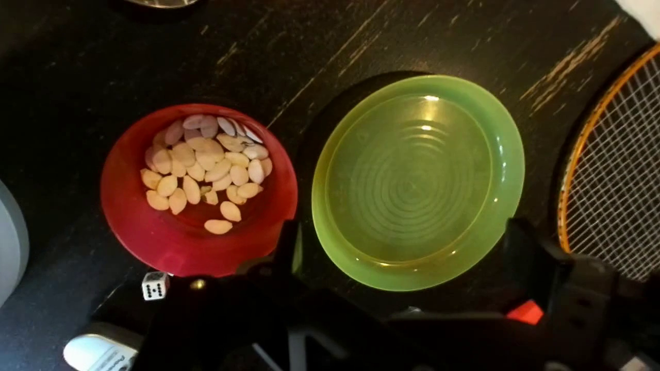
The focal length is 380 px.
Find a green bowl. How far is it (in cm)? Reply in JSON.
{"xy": [412, 186], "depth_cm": 32.4}
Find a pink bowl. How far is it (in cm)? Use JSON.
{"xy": [176, 252], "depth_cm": 28.3}
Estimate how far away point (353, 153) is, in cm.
30.3
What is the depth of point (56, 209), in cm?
27.2
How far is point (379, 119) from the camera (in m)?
0.298
